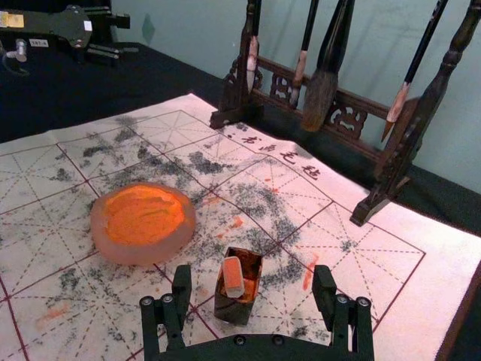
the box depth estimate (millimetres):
195
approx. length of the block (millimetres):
25
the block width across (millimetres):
11
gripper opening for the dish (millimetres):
93
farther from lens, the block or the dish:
dish
